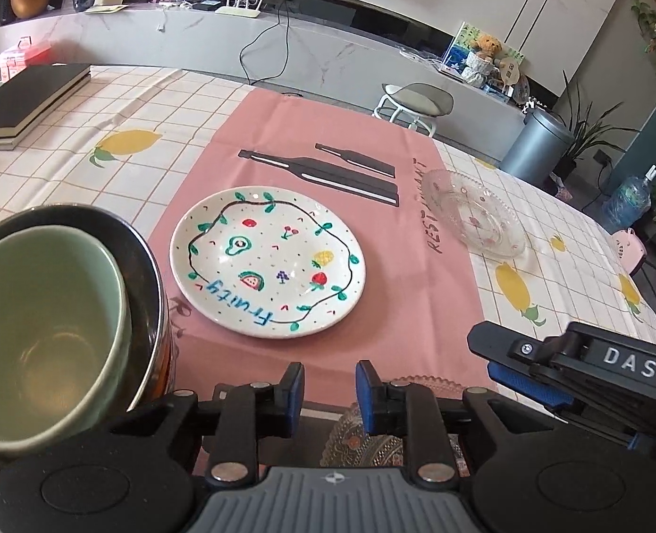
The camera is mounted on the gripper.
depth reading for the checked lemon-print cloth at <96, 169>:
27.4 centimeters
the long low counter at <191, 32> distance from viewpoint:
124.0 centimeters
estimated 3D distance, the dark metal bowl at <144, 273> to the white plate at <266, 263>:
13.4 centimeters
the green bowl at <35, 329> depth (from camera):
12.2 centimeters
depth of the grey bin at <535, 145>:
137.1 centimeters
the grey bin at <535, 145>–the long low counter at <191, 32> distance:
165.5 centimeters
